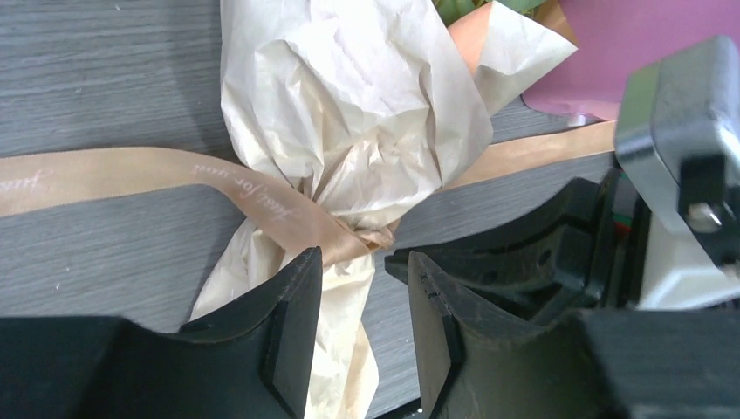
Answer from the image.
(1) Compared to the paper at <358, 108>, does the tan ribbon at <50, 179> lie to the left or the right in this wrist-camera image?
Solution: left
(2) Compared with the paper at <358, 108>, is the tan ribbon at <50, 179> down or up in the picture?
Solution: down
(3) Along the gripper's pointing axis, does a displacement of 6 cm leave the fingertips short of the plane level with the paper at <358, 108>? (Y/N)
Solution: N
